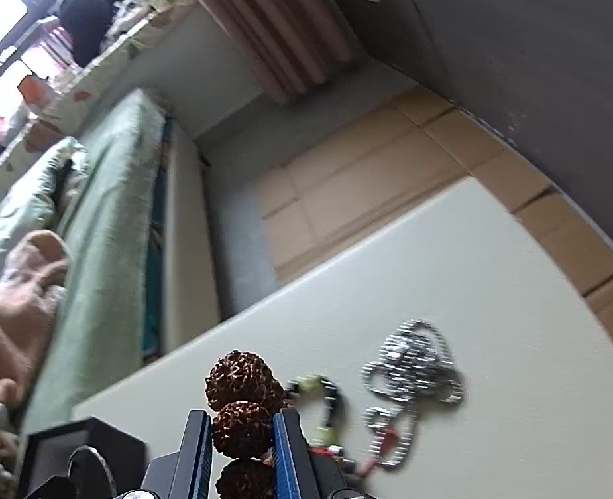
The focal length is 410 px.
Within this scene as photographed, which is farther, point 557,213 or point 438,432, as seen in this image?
point 557,213

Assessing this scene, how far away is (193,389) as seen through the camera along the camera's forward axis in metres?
0.30

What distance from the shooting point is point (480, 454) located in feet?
0.57

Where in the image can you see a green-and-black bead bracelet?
(323, 401)

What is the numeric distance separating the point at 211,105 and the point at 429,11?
1053mm

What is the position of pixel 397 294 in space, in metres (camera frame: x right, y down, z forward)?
(0.060, 0.028, 0.263)

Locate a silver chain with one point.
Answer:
(412,377)

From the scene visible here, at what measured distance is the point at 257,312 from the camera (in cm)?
31.8

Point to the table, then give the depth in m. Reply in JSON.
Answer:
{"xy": [465, 275], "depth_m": 0.245}

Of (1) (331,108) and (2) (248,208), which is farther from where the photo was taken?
(1) (331,108)

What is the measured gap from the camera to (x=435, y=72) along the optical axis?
1.09m

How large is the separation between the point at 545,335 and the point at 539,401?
0.120ft

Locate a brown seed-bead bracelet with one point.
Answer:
(243, 427)

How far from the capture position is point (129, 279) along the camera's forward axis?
62.3 centimetres

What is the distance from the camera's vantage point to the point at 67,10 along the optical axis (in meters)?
1.43

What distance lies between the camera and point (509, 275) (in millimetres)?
228

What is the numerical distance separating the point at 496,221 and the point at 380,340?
0.11 meters

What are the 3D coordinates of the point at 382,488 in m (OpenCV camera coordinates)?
(0.044, 0.122, 0.187)

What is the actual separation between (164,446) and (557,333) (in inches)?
11.08

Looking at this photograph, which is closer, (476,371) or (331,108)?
(476,371)

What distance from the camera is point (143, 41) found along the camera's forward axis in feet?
4.53
